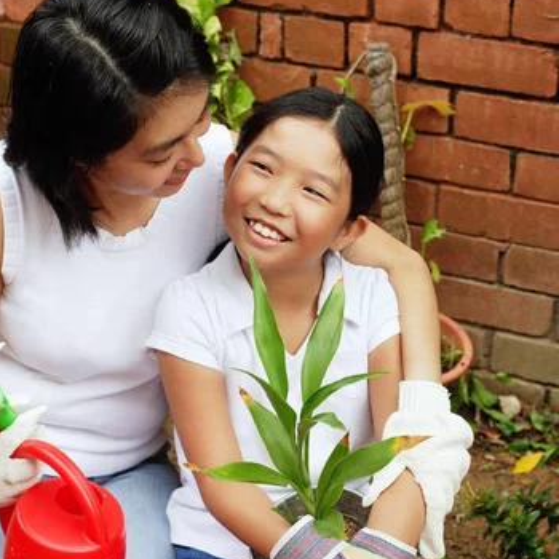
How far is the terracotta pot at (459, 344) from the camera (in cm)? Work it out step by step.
Opposite edges: (444, 313), (447, 386)
Actual size ≈ 16.8 cm
Size in the image = √((447 - 444)² + (386 - 313)²) = 73 px
Focal length ≈ 1180 px
Distance from the camera = focal length × actual size / size in the image = 1180 × 16.8 / 73 = 271.6 cm
